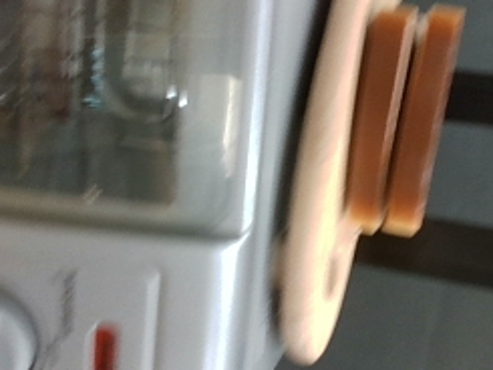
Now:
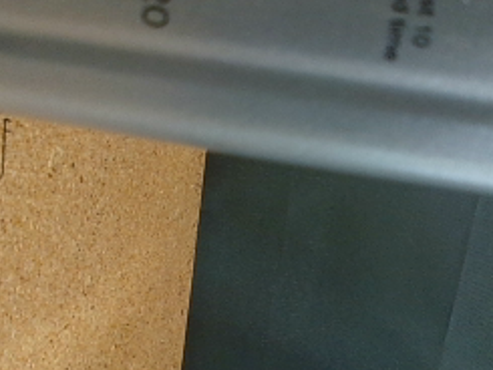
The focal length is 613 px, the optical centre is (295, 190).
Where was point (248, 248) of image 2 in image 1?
hidden
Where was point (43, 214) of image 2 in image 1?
out of view
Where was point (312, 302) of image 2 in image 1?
out of view
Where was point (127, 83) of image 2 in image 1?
out of view
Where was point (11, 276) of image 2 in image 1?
out of view
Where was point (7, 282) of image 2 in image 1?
out of view
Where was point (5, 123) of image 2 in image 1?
out of view
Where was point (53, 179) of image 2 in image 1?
out of view
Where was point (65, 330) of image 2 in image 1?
out of view
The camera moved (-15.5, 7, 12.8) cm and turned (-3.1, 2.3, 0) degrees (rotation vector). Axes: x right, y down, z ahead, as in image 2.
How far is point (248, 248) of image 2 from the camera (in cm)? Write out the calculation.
Same point in image 1: hidden, so can't triangulate
Depth by eye ≈ 45.8 cm
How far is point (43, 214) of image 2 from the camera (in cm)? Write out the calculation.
Same point in image 1: out of view, so can't triangulate
Depth by eye ≈ 25.8 cm
